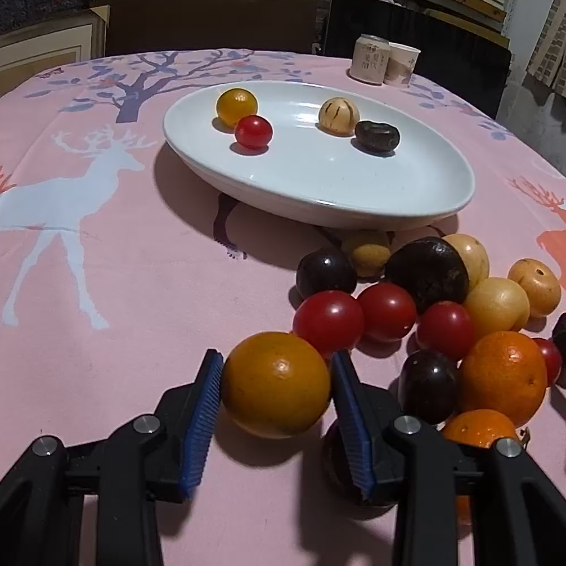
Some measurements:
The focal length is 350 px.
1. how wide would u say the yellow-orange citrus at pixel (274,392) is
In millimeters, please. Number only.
36
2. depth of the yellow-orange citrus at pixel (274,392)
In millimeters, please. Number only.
101
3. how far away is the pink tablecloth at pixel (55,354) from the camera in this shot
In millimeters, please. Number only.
132
